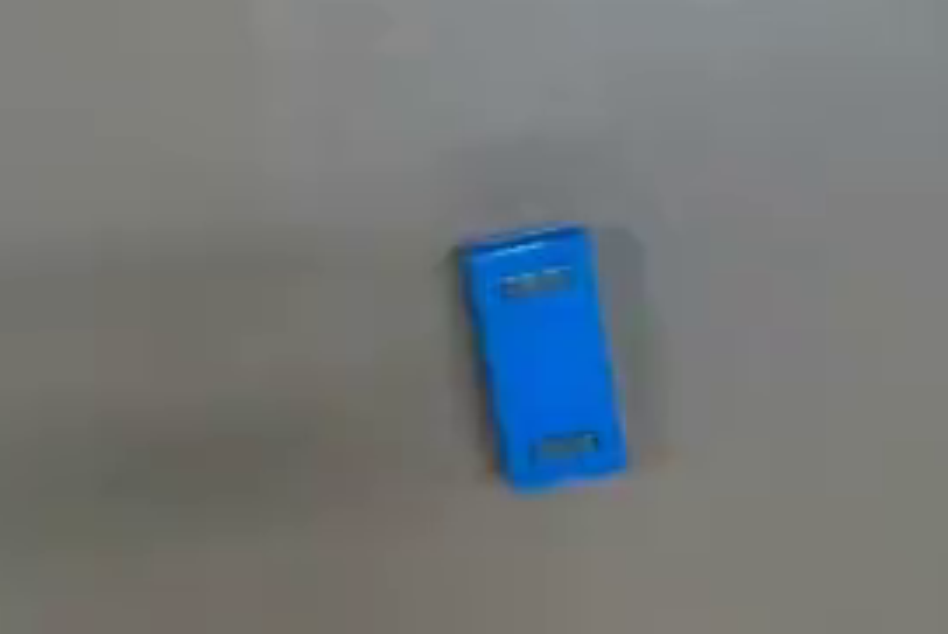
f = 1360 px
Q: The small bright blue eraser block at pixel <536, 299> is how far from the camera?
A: ~57 cm
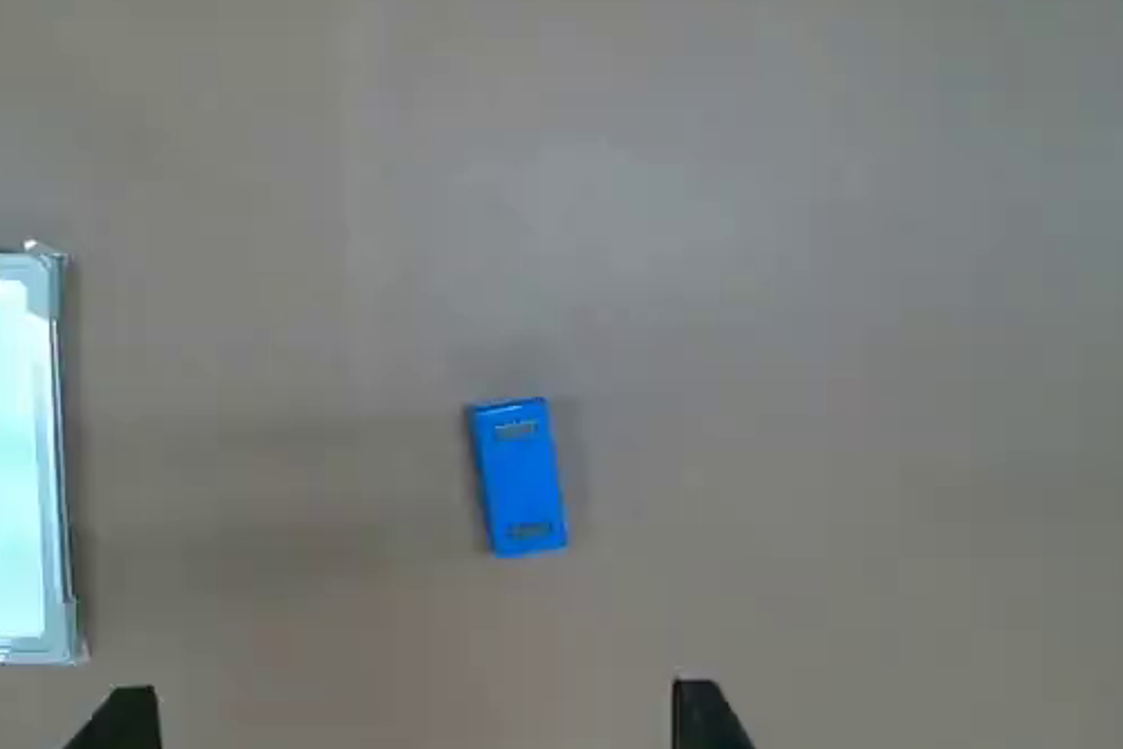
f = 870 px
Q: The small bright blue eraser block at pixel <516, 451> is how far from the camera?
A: ~61 cm
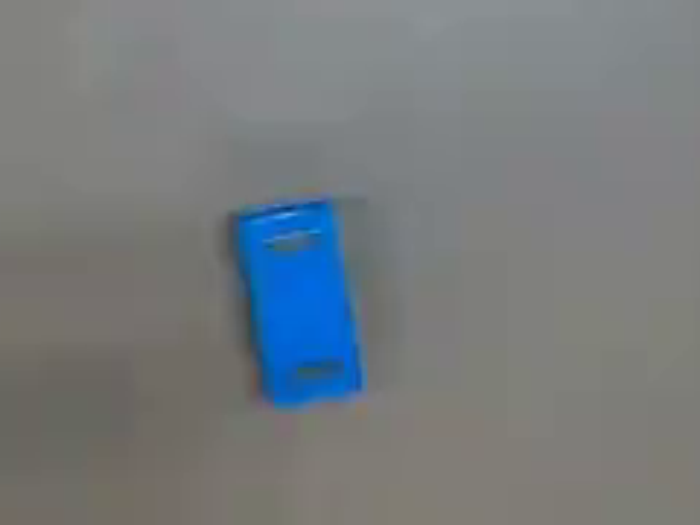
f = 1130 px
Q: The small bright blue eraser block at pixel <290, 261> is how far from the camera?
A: ~61 cm
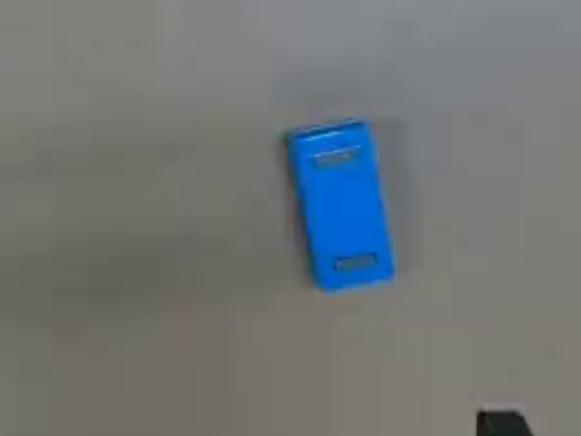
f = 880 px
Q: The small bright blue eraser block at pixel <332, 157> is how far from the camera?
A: ~58 cm
